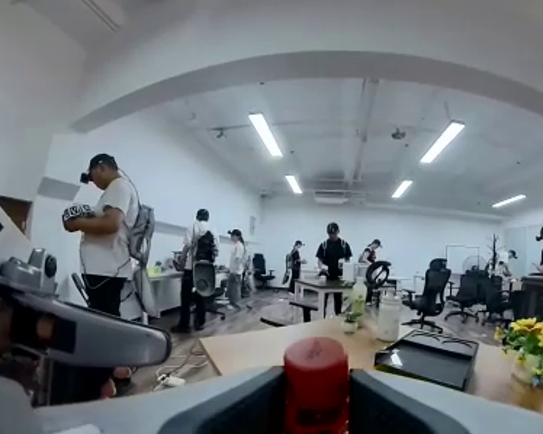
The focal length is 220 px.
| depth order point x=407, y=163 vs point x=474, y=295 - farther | Point x=407, y=163. |
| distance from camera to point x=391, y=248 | 5.0 metres. |
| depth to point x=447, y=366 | 0.3 metres. |
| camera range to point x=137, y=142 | 3.1 metres. |
